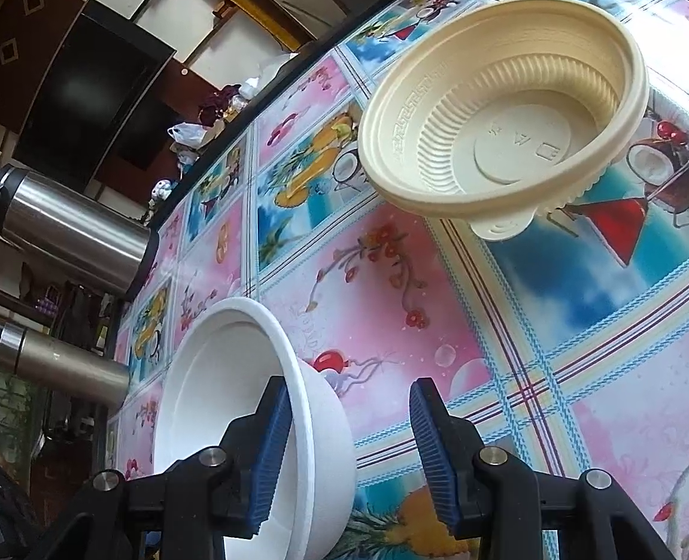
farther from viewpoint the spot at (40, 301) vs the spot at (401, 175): The spot at (40, 301)
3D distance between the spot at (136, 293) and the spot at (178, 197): 17.2 centimetres
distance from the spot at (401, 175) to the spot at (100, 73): 233.6 centimetres
